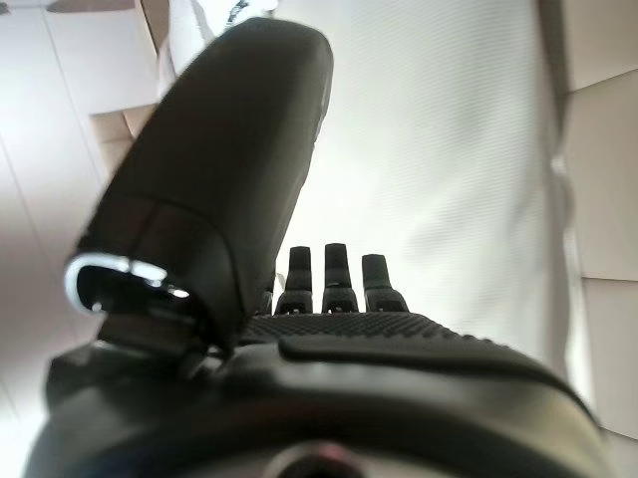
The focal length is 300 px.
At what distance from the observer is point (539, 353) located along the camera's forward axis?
0.373 m

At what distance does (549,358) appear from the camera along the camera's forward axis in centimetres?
38.3
